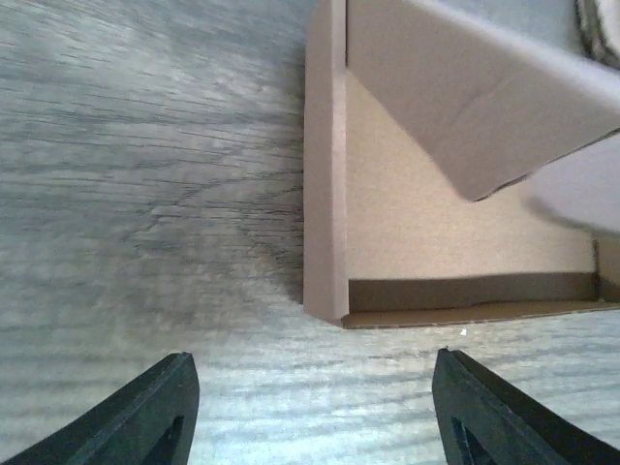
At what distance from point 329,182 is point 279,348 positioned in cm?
7.1

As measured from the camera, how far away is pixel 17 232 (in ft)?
0.419

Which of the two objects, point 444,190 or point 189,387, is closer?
point 189,387

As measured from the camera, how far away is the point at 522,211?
0.216 m

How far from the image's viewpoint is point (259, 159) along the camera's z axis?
16.4cm

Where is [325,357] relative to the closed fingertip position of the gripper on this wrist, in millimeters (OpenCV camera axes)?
(4, 18, 68)

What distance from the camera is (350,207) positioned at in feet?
0.578

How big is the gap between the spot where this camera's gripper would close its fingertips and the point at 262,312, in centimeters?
6.4

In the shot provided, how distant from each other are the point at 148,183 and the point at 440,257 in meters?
0.139

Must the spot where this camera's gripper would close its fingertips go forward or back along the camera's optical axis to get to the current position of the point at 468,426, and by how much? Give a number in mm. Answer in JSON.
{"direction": "back", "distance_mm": 19}

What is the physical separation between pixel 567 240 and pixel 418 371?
0.420 ft

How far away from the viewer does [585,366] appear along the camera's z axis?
0.729 feet

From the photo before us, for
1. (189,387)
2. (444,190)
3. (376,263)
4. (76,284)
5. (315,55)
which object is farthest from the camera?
(444,190)

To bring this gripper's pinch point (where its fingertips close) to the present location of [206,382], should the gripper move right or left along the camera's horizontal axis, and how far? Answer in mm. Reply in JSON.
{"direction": "left", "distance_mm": 41}

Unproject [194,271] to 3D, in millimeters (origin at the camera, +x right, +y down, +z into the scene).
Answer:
(-47, 14, 148)

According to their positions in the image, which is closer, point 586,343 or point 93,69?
point 93,69

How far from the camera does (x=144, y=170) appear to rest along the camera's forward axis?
0.146 meters

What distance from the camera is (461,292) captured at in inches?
7.63

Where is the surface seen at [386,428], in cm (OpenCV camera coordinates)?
(3.2, 8.7, 16.9)

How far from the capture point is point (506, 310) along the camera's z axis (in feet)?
0.602

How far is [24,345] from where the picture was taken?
124mm

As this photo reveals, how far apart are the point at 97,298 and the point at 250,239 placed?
2.35 inches

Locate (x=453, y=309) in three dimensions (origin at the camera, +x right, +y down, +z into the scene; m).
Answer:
(0.068, 0.036, 0.185)

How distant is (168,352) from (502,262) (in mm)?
173

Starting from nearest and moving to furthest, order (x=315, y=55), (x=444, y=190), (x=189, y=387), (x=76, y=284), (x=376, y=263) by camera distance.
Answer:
(x=189, y=387) → (x=76, y=284) → (x=315, y=55) → (x=376, y=263) → (x=444, y=190)

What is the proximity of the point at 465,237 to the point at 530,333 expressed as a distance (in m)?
0.068

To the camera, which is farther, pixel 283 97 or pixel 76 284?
pixel 283 97
